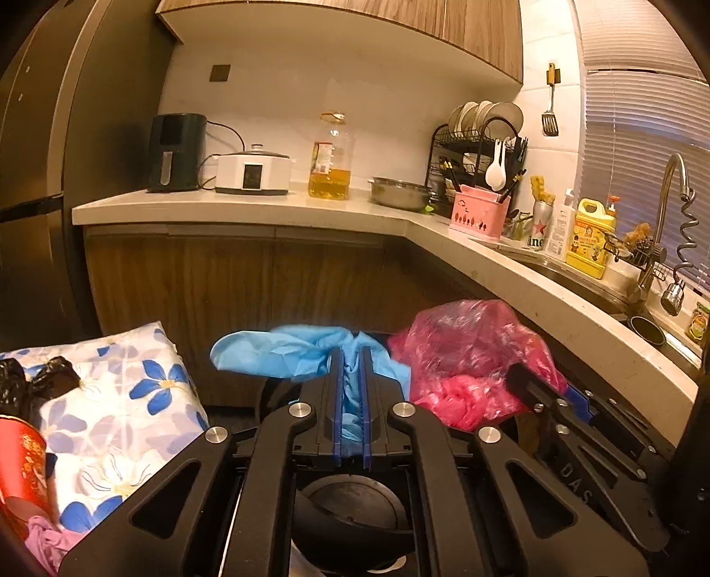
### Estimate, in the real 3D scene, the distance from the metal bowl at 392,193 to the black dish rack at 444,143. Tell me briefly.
Approximately 44.2cm.

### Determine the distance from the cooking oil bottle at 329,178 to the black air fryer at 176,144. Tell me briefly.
That's roughly 60.2cm.

